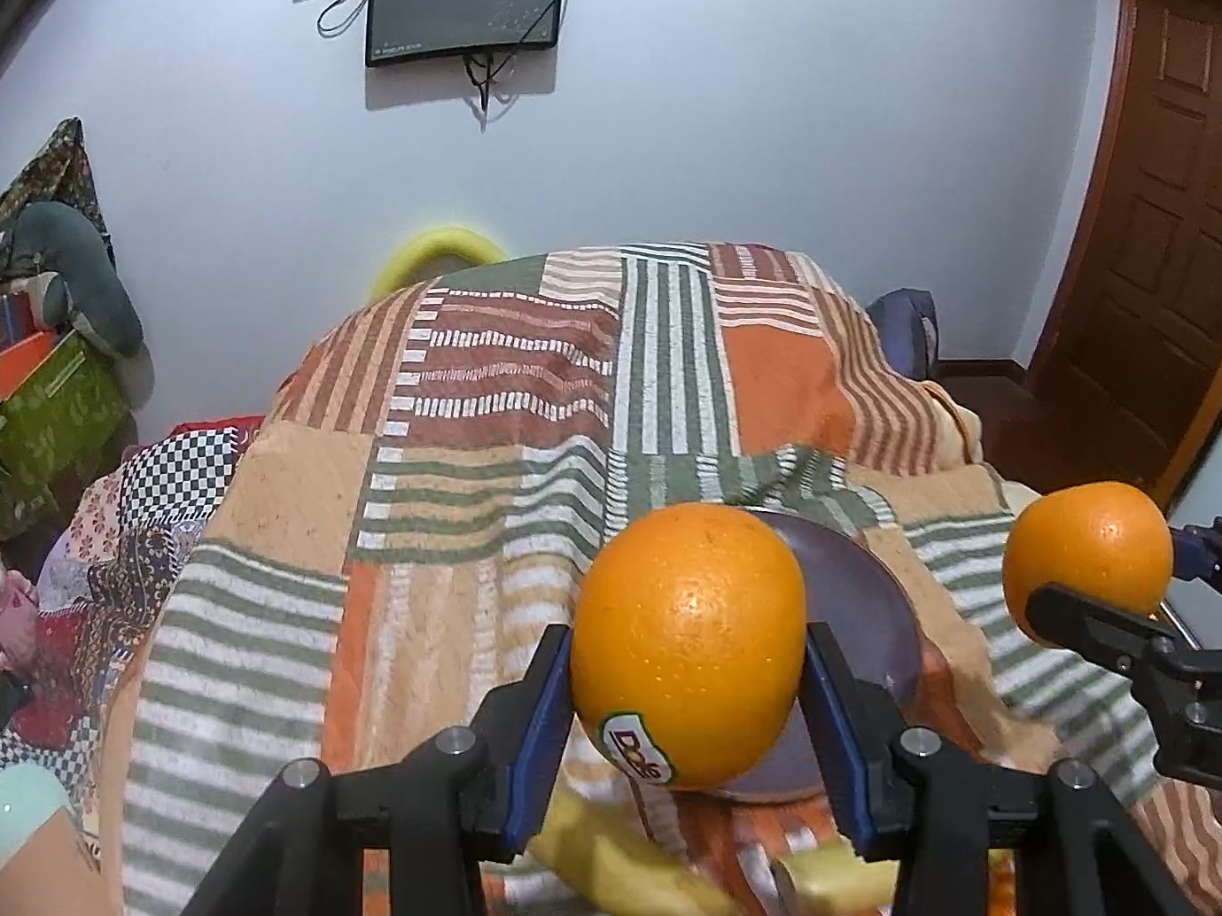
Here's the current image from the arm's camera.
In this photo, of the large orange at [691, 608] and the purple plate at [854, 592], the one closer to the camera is the large orange.
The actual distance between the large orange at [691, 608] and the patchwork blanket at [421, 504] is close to 32.3 cm.
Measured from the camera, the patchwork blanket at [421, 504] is 35.5 cm away.
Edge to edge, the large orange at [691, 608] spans 4.6 cm.
